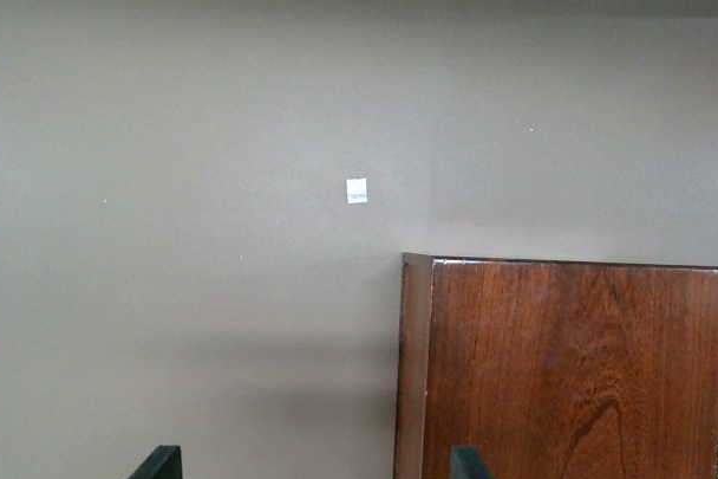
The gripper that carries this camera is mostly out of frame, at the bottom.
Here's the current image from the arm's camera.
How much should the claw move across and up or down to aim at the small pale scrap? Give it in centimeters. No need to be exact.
right: 2; up: 15
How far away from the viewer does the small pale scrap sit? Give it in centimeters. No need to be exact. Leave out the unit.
57
